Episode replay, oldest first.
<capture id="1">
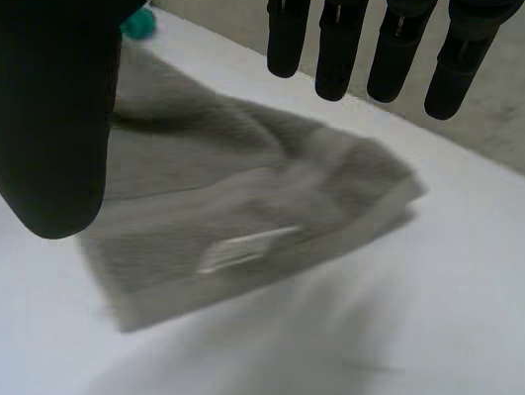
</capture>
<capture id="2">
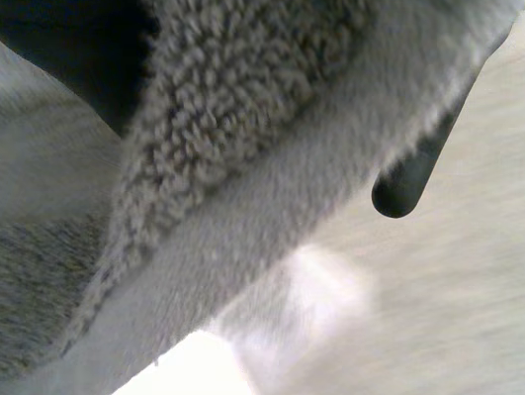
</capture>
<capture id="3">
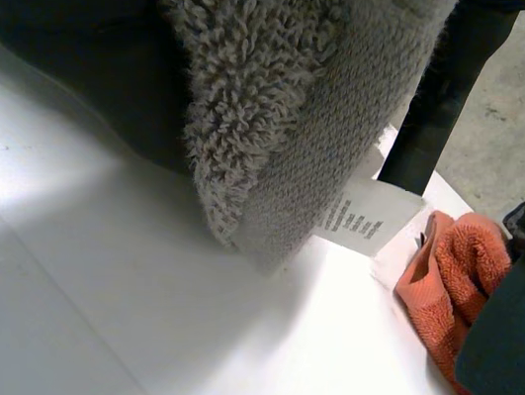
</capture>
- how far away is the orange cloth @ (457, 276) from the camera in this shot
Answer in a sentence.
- From where the picture was taken, the orange cloth @ (457, 276) is about 23.8 cm away.
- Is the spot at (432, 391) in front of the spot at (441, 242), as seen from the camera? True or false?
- true
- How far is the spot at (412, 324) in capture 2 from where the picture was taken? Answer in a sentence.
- The camera sees the spot at (412, 324) in capture 2 at a depth of 49.4 cm.
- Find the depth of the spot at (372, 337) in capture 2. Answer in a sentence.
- Measured from the camera, the spot at (372, 337) in capture 2 is 51.1 cm away.
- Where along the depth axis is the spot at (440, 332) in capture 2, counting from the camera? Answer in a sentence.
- From the lens, the spot at (440, 332) in capture 2 is about 48.3 cm away.
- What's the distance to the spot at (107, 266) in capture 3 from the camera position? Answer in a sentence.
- The depth at the spot at (107, 266) in capture 3 is 13.3 cm.
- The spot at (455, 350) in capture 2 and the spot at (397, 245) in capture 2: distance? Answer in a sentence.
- Measured point to point, the spot at (455, 350) in capture 2 and the spot at (397, 245) in capture 2 are 14.9 cm apart.
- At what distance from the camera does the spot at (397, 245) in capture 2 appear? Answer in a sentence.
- The spot at (397, 245) in capture 2 has a depth from the camera of 50.1 cm.
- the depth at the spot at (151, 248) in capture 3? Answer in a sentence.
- The camera is separated from the spot at (151, 248) in capture 3 by 14.9 cm.
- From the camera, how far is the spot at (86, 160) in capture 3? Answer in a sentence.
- The z-distance from the camera to the spot at (86, 160) in capture 3 is 15.8 cm.
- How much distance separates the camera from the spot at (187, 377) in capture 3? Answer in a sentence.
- The spot at (187, 377) in capture 3 sits 12.5 cm from the camera.
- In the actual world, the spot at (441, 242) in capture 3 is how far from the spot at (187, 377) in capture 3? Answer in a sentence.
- The straight-line distance between the spot at (441, 242) in capture 3 and the spot at (187, 377) in capture 3 is 19.2 cm.
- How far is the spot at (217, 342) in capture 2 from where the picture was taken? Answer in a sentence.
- The spot at (217, 342) in capture 2 appears at a camera distance of 57.8 cm.
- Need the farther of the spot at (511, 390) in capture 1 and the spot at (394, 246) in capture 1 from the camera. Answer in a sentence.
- Depth comparison of the spot at (511, 390) in capture 1 and the spot at (394, 246) in capture 1: the farther is the spot at (394, 246) in capture 1.
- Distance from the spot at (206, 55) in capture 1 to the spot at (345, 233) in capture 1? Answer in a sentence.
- Between the spot at (345, 233) in capture 1 and the spot at (206, 55) in capture 1, the distance is 50.1 cm.
